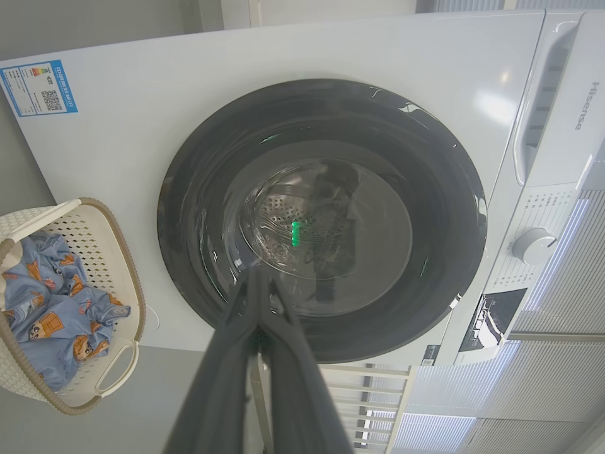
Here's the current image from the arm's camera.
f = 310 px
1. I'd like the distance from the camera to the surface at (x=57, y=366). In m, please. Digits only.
0.404
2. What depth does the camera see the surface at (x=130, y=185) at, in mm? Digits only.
453
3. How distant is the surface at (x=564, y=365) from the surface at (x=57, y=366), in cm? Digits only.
209.1
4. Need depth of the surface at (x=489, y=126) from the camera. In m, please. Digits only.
0.387
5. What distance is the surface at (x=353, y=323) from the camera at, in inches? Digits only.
21.6
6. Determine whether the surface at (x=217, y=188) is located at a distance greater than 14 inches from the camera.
Yes.
